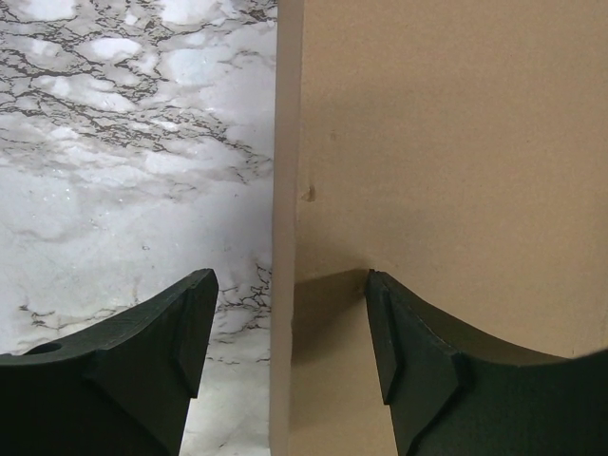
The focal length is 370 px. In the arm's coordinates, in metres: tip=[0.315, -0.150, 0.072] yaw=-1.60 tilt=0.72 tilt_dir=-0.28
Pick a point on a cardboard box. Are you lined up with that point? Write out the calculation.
Cardboard box: pixel (442, 132)
Where the gripper would land, going straight down: (290, 279)
Offset right in the image ≈ 0.059 m
Offset up in the image ≈ 0.058 m
Image right, in the arm's axes = (cos(yaw), sin(yaw)) = (cos(-1.60), sin(-1.60)) = (-0.029, -1.000)
Image up, in the arm's axes = (-sin(yaw), cos(yaw)) = (1.000, -0.029)
Move = offset right · image right + offset up · image up = 0.059 · (-0.029, -1.000) + 0.058 · (1.000, -0.029) = (0.056, -0.061) m
Goal = tip + move = (0.315, -0.150) + (0.056, -0.061) = (0.371, -0.211) m
Length of the move = √(0.056² + (-0.061)²) = 0.083 m
Lined up (within 0.02 m)? 0.083 ≥ 0.02, so no
